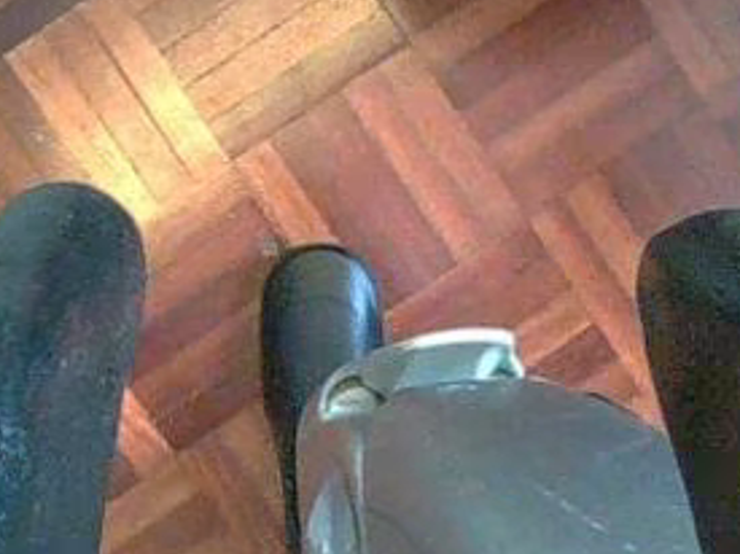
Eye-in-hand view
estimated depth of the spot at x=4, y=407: 7 cm
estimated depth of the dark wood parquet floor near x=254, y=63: 63 cm
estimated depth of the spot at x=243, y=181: 63 cm
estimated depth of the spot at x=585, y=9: 64 cm
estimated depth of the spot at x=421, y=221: 64 cm
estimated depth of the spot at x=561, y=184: 64 cm
